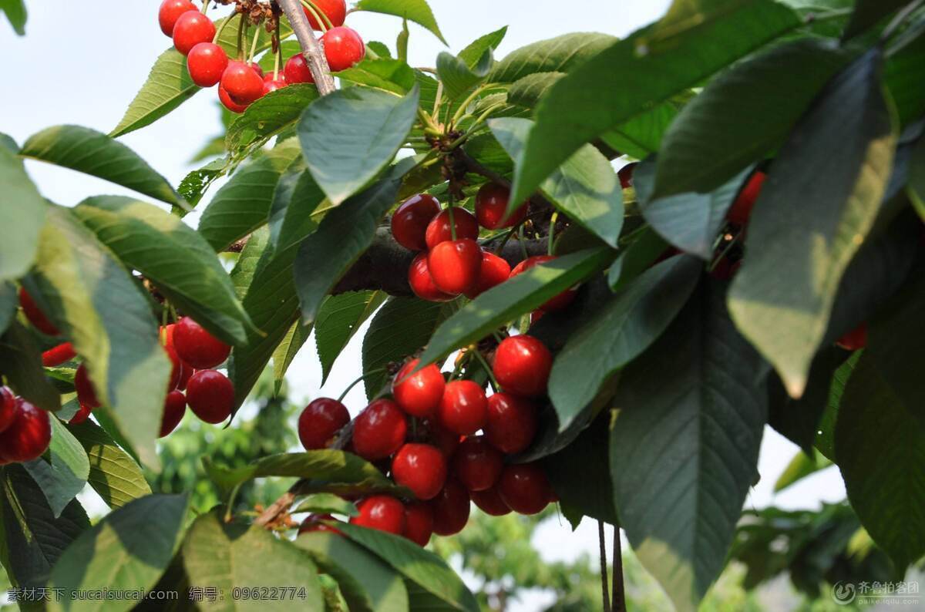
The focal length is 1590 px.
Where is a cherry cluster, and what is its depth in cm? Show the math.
Location: (443, 445)
Edge pixels: (302, 524), (536, 413)
Apparent span = sqrt((536 - 302)^2 + (524 - 413)^2) = 259 px
Actual span ≈ 10.1 cm
Distance from the camera = focal length * actual span / apparent span = 1590 * 10.1 / 259 = 62.0 cm
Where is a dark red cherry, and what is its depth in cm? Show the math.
Location: (379, 430)
Edge pixels: (364, 458), (395, 403)
Apparent span = sqrt((395 - 364)^2 + (458 - 403)^2) = 63 px
Actual span ≈ 2.4 cm
Distance from the camera = focal length * actual span / apparent span = 1590 * 2.4 / 63 = 60.6 cm
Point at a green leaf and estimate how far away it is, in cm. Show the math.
Location: (826, 213)
Edge pixels: (768, 358), (873, 52)
Apparent span = sqrt((873 - 768)^2 + (358 - 52)^2) = 324 px
Actual span ≈ 9.6 cm
Distance from the camera = focal length * actual span / apparent span = 1590 * 9.6 / 324 = 47.1 cm
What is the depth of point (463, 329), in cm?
53.8
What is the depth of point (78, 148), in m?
0.575
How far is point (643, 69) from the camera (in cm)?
49.7
